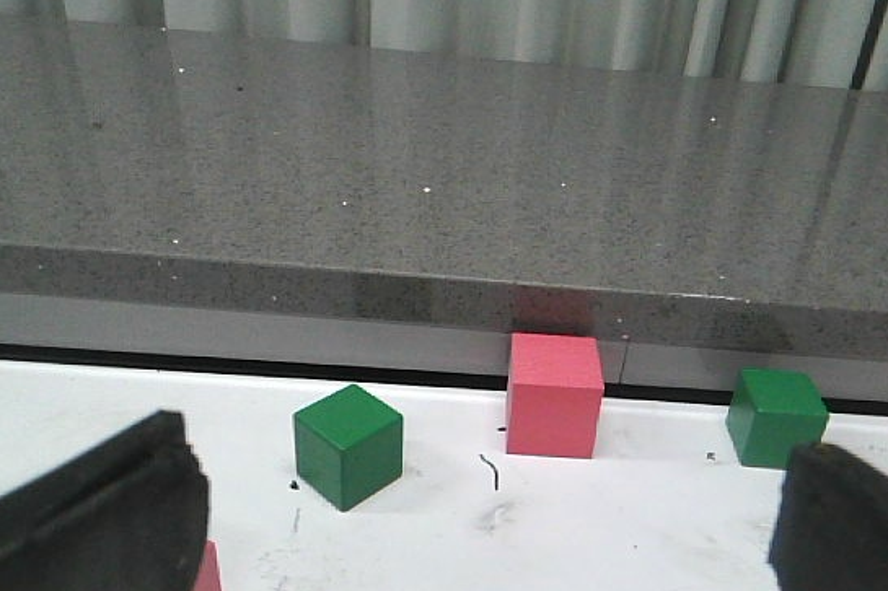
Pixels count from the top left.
Input: Sweeping the green cube located at (347,433) farther from the pink cube located at (558,370): fingers go on which side of the green cube located at (347,433), left or right, in the camera view? Answer in JSON.
Output: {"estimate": "right"}
Input: Someone meant to say 'the right one' of the pink cube located at (558,370) and the green cube located at (347,433), as the camera sees them, but said 'the left one' by mistake. Which did they intend, the pink cube located at (558,370) or the green cube located at (347,433)? Answer in JSON.
Output: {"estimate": "the pink cube"}
